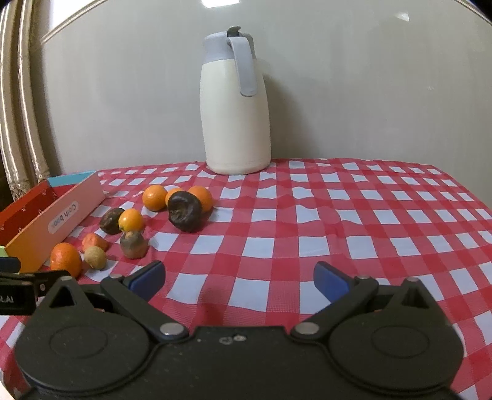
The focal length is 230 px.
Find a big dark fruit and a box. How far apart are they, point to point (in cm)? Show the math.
Big dark fruit: pixel (183, 204), depth ≈ 26.0 cm
Box: pixel (45, 224), depth ≈ 22.5 cm
Difference in the image plane ≈ 19.9 cm
Depth difference = 26.0 - 22.5 = 3.5 cm
Distance = √(difference in the image plane² + depth difference²) = √(19.9² + 3.5²) = 20.2 cm
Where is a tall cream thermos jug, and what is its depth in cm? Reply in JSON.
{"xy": [233, 95], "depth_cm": 33.9}
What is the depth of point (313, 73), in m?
0.41
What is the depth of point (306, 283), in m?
0.18
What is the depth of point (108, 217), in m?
0.26
